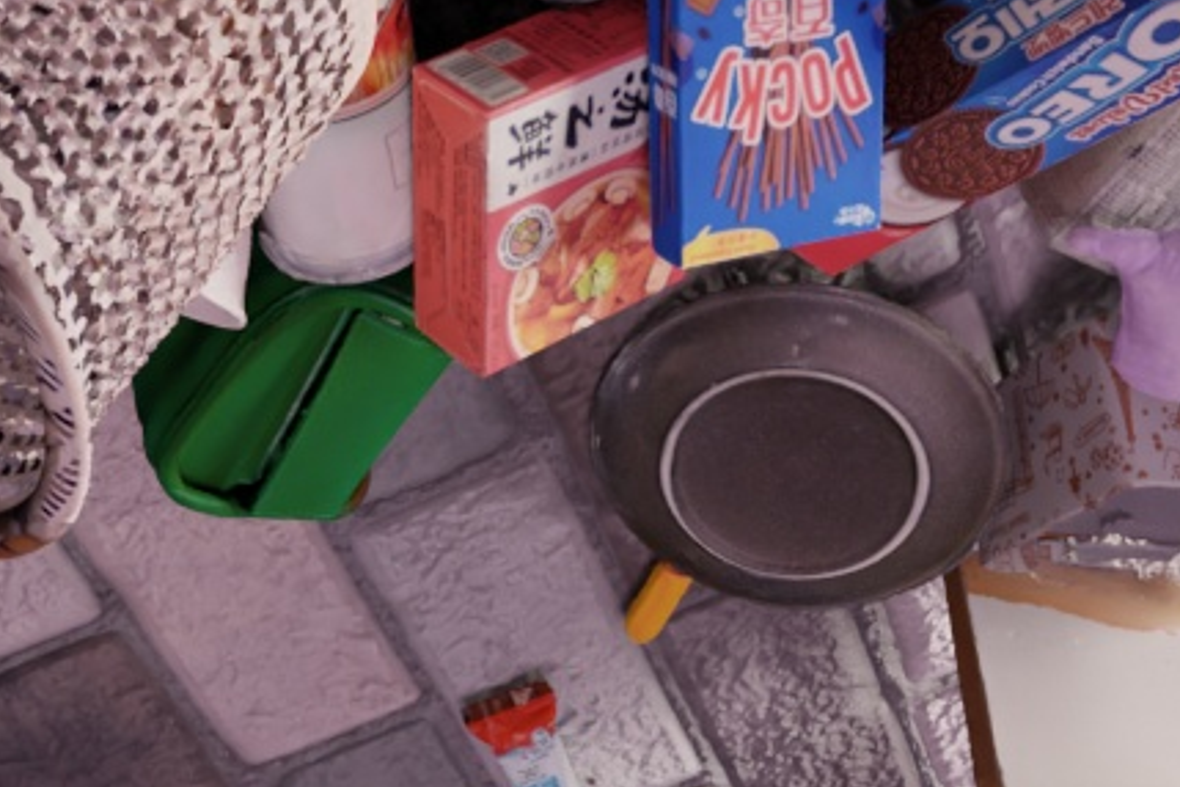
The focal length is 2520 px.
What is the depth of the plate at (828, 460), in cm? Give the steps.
Opposite edges: (596, 455), (1014, 455)
True size ~ 17.7 cm
Size in pixels = 1014 - 596 = 418 px
Distance from the camera = focal length * true size / size in pixels = 2520 * 17.7 / 418 = 106.7 cm
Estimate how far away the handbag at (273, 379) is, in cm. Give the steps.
Opposite edges: (408, 271), (238, 518)
True size ~ 11.7 cm
Size in pixels = sqrt((408 - 238)**2 + (518 - 271)**2) = 300 px
Distance from the camera = focal length * true size / size in pixels = 2520 * 11.7 / 300 = 98.3 cm
